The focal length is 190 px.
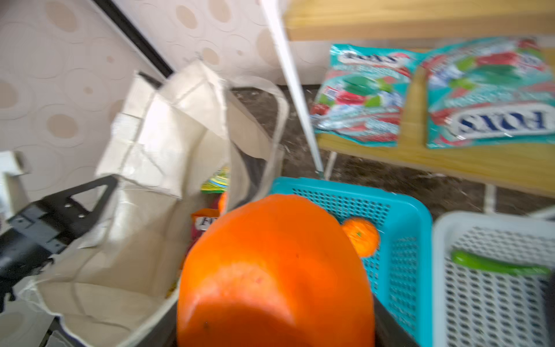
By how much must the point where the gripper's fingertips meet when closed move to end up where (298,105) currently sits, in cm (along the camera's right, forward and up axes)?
(2.6, 14.0, 12.5)

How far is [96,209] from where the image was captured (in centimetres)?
29.9

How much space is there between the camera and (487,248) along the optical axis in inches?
11.48

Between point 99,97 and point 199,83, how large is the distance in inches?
20.18

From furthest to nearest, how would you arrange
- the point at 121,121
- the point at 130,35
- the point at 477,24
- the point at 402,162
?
the point at 130,35
the point at 121,121
the point at 402,162
the point at 477,24

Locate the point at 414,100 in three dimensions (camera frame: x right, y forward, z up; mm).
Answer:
(199, 281, 98)

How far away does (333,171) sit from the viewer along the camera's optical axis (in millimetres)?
454

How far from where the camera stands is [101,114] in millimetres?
576

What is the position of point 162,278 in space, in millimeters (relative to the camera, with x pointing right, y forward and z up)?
(-198, 333, -171)

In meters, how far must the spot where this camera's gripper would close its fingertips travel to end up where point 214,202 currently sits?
0.372

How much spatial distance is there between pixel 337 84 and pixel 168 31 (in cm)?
58.3

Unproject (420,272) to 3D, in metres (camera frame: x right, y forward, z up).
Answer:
(0.192, 0.258, -0.125)

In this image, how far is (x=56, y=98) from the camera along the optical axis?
1.601 ft

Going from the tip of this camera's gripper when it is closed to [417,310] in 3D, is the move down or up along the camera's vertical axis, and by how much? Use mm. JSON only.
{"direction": "down", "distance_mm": 117}

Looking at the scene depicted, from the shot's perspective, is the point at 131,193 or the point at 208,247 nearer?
the point at 208,247

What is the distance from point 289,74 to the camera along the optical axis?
0.644ft

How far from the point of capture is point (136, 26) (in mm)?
599

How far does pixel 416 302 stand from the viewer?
0.257 metres

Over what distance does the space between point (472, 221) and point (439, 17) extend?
26.2 cm

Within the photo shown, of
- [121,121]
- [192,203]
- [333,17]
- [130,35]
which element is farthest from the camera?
[130,35]

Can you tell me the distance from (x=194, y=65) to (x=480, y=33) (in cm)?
27.5

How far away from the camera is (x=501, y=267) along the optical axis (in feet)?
0.951

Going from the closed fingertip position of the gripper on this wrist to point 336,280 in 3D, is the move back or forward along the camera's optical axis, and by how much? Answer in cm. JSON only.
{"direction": "back", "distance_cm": 3.8}

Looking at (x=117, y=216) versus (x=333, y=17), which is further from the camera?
(x=117, y=216)

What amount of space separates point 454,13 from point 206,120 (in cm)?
32.2

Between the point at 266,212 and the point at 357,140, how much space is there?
24.5cm
